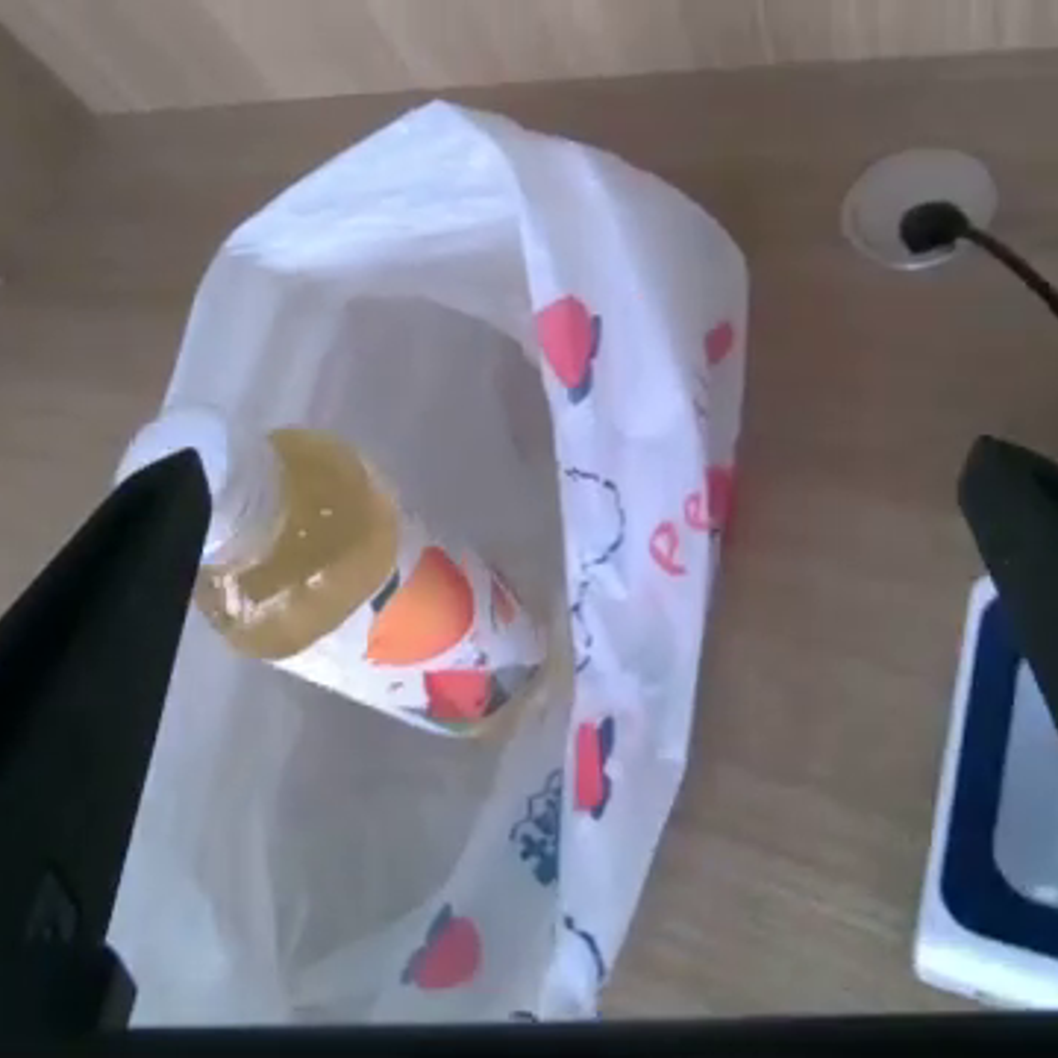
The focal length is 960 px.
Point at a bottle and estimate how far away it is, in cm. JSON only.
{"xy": [315, 574], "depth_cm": 25.6}
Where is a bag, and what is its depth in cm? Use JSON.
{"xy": [595, 383], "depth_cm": 28.8}
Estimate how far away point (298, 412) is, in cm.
36.9
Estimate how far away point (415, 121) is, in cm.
29.8
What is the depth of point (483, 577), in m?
0.325
